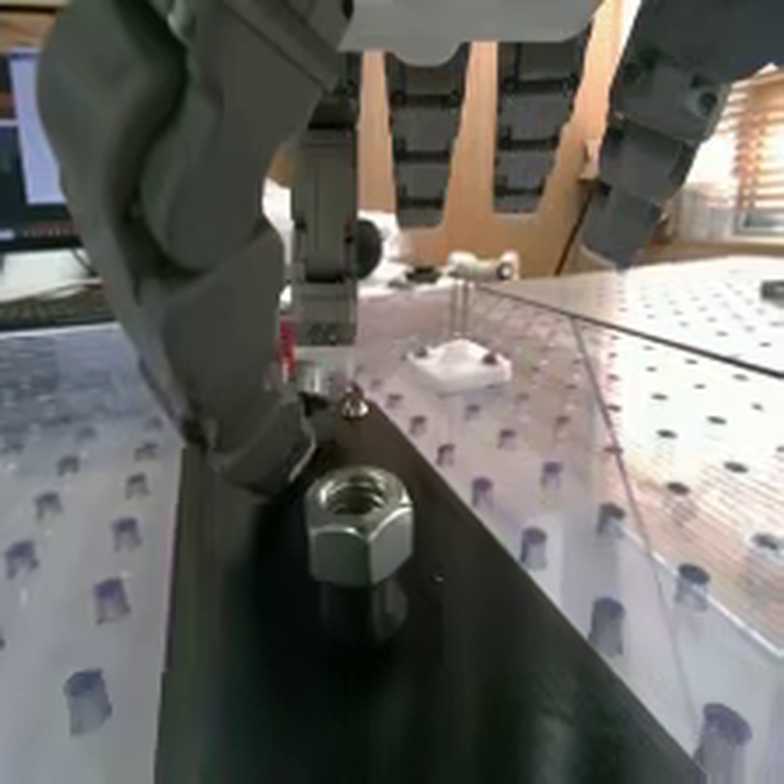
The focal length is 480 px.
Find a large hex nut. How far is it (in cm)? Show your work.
Pixel: (362, 519)
Endpoints: (309, 526), (411, 526)
Apparent size = 411 - 309 = 102 px
Physical size: about 1.7 cm
Depth = focal length * physical size / apparent size = 480 * 1.7 / 102 = 8.0 cm
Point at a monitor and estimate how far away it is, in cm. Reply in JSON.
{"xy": [33, 211], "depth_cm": 87.5}
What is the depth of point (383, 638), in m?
0.082
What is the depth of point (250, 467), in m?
0.100
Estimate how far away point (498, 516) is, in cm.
12.9
